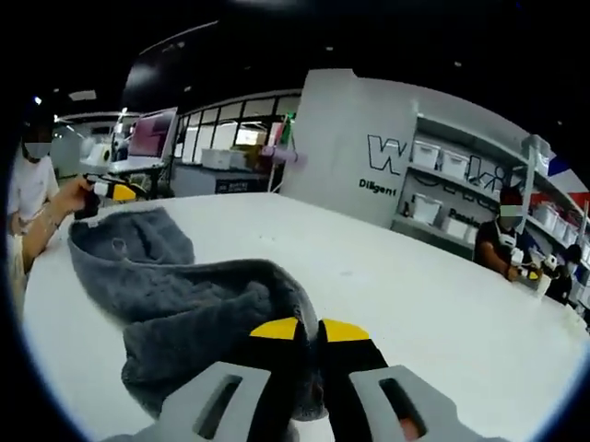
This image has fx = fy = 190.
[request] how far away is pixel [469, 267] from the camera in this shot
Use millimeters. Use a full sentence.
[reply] From the lens, pixel [469, 267] is about 606 mm away.
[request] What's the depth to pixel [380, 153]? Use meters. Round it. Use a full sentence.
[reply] Pixel [380, 153] sits 2.33 m from the camera.
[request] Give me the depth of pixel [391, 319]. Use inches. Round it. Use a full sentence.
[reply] Relative to the camera, pixel [391, 319] sits at a depth of 10 in.
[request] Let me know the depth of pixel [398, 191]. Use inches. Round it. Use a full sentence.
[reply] Pixel [398, 191] has a depth from the camera of 69 in.
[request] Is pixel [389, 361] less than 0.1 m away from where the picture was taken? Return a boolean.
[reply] False
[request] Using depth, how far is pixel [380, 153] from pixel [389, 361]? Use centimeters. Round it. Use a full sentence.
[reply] The straight-line distance between pixel [380, 153] and pixel [389, 361] is 261 cm.
